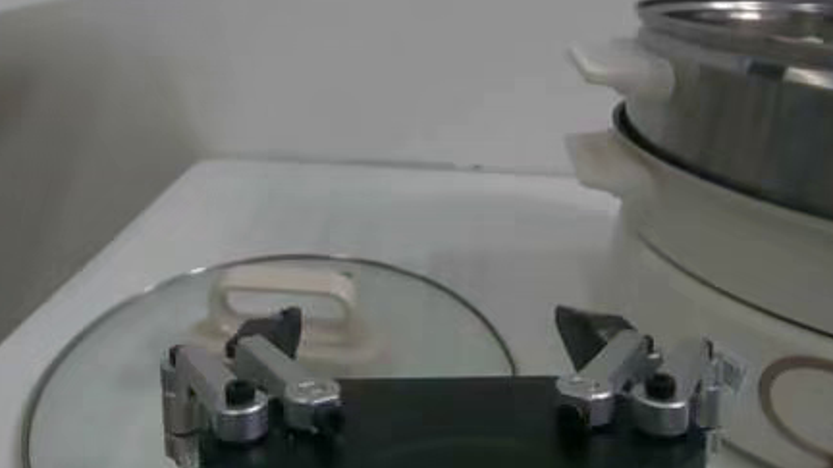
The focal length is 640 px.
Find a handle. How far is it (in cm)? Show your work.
Pixel: (616, 64)
Edges: (572, 60), (671, 72)
Size in the image = √((671 − 572)² + (72 − 60)²) = 100 px
Real size ≈ 5.4 cm
Depth = focal length × real size / size in the image = 640 × 5.4 / 100 = 34.6 cm
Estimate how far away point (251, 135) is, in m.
0.733
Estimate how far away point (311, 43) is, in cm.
69.1
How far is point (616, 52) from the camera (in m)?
0.360
